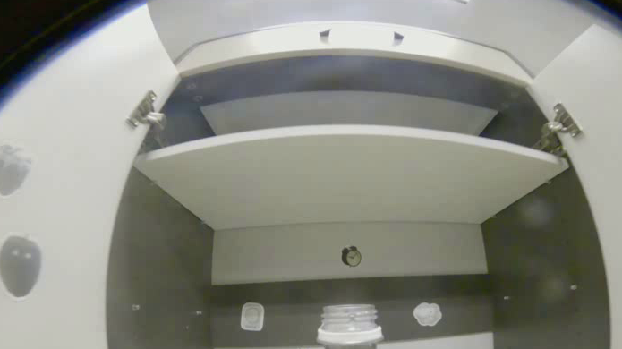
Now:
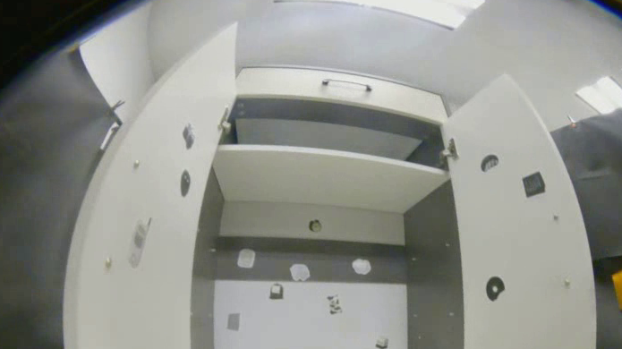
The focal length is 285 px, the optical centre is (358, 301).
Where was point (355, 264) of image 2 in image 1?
[418, 312]
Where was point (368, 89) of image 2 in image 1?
[396, 36]
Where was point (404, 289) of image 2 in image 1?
[490, 340]
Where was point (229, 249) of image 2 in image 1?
[229, 304]
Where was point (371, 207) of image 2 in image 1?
[434, 218]
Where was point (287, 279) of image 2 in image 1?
[316, 343]
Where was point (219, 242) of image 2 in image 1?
[213, 294]
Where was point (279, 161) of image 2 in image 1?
[260, 160]
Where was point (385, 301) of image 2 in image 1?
out of view
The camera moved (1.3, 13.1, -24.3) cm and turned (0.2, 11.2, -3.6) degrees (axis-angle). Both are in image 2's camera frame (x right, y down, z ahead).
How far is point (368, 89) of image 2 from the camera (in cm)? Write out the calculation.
Match in image 1: (396, 36)
Lens distortion: too large to triangulate
Depth ≈ 46.0 cm
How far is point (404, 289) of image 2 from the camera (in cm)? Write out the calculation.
Match in image 1: (490, 340)
Lens distortion: too large to triangulate
Depth ≈ 76.9 cm
